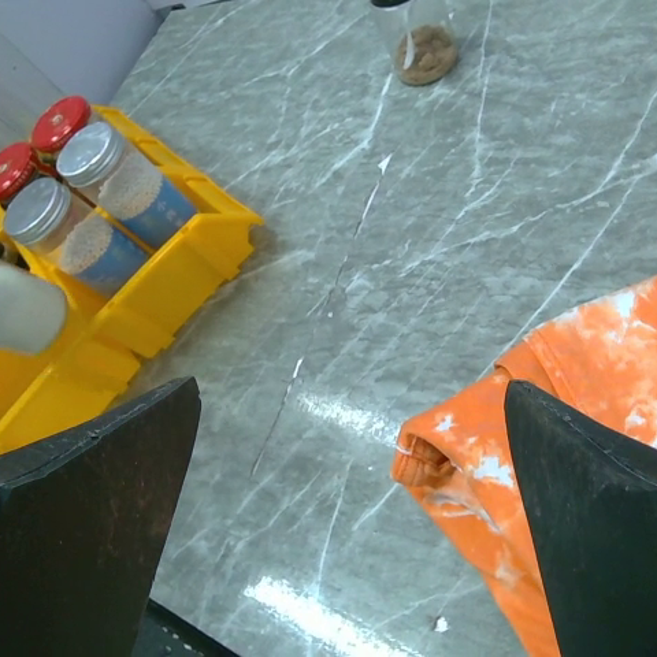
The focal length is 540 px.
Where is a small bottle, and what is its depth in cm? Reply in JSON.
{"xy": [100, 163], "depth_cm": 42.4}
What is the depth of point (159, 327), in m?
0.493
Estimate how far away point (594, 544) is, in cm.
8.9
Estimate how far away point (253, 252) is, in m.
0.527
